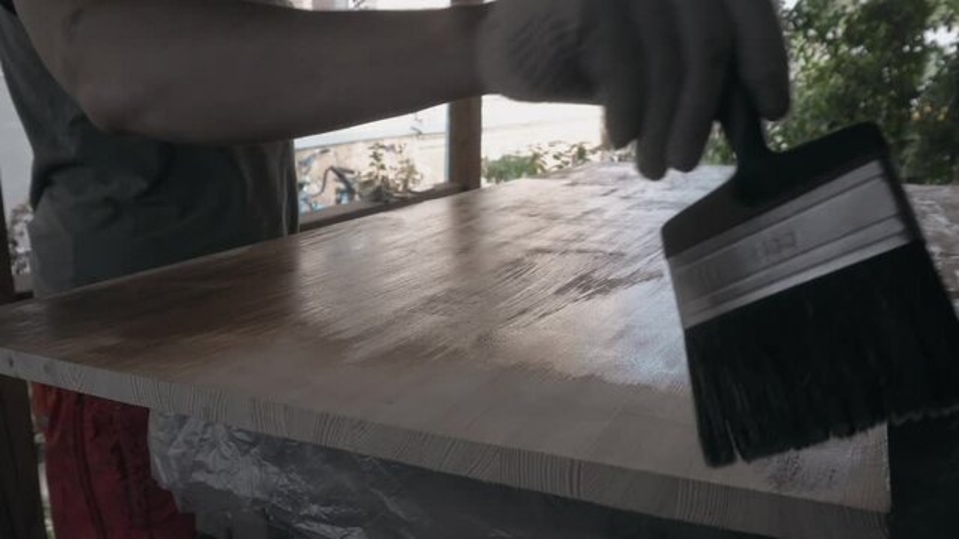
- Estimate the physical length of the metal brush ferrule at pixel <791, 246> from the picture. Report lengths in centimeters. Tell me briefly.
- Roughly 12.9 centimetres at its longest.
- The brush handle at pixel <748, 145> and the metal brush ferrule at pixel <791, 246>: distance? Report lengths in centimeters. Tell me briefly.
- Straight line: 6.1 centimetres.
